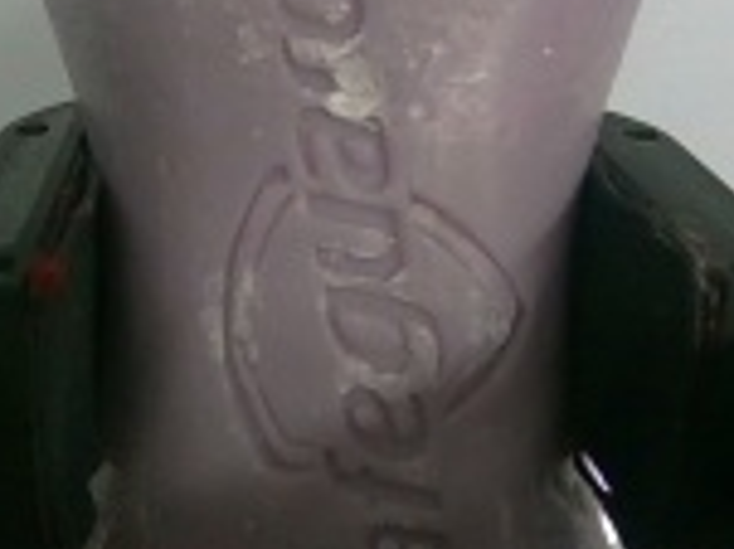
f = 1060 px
Query: What's the distance from my viewpoint to the soap bar at [342, 133]? No need to be exact. Tell me briefly.
Result: 8 cm or so.
Query: Depth estimate for point [157, 361], please. No need to be exact. Tell me briefly.
Result: About 8 cm.
Query: Please report the distance between the lens and point [430, 425]. No need to be exact. Tell me briefly.
Result: The camera is 8 cm from point [430, 425].
Query: Based on this photo, what's the distance between point [430, 425] and the soap bar at [342, 133]? No need to be exact. Tell me briefly.
Result: Around 2 cm, point to point.
Query: How far is point [376, 21] located from point [192, 357]? No need to be exact. Tell me briefly.
Result: ~3 cm
Query: Quick sanity check: point [396, 41] more than 12 cm out from the camera? Yes or no?
Result: No.
Query: How far away does point [192, 357] sit from the point where this was shot? No need to be exact. Tell me briefly.
Result: 8 cm, roughly.
Query: What depth does the camera see point [269, 36] at? No need to be exact. Tell me briefly.
Result: That's 8 cm.
